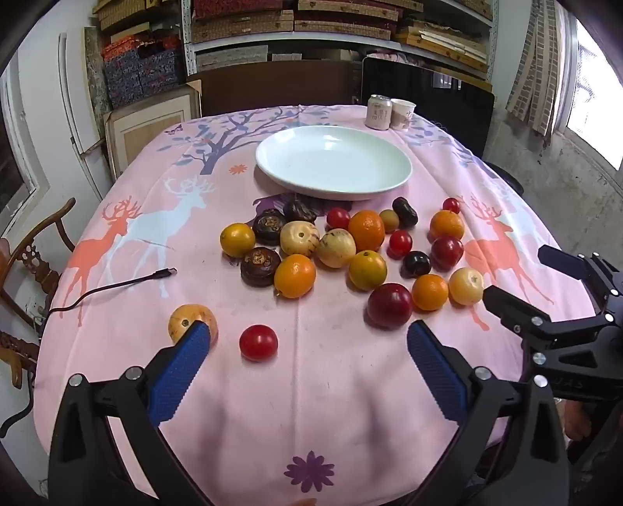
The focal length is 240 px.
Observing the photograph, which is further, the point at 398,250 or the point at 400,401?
the point at 398,250

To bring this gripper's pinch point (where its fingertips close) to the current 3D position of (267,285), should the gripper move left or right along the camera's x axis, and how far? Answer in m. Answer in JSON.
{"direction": "left", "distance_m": 0.040}

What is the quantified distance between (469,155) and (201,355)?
2.156 ft

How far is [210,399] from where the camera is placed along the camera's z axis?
0.509 ft

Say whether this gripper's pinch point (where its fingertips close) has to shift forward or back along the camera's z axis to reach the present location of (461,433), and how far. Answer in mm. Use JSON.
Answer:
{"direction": "back", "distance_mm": 90}

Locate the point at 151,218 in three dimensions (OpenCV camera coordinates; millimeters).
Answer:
(-229, -56, 295)

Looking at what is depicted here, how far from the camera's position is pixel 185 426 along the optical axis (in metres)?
0.14

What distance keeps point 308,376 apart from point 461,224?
0.816 feet

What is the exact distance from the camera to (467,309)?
0.21m

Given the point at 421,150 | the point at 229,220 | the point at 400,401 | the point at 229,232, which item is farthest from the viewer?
the point at 421,150

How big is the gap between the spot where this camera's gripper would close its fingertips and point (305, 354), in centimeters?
7.4

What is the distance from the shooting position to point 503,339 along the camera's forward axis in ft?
0.59

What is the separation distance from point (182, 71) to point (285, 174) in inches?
49.47

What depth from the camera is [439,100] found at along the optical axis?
1029 millimetres

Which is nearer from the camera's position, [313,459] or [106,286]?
[313,459]

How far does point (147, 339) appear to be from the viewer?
0.18 metres

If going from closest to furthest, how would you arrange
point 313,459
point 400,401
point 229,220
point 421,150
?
point 313,459, point 400,401, point 229,220, point 421,150

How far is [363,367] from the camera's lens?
0.587ft

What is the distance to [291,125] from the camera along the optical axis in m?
0.54

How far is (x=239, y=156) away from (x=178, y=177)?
0.12 m

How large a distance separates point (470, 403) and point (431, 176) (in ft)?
1.43

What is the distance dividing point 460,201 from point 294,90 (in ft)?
3.68

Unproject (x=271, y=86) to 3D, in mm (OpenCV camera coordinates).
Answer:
(-193, -895, 1020)

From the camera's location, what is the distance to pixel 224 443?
0.429 feet

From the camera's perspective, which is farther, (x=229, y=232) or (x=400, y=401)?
(x=229, y=232)

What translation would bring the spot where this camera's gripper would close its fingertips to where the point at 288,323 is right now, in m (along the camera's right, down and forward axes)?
(-0.017, 0.025, 0.077)

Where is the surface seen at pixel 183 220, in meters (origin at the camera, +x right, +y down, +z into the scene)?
(-0.170, -0.049, 0.296)
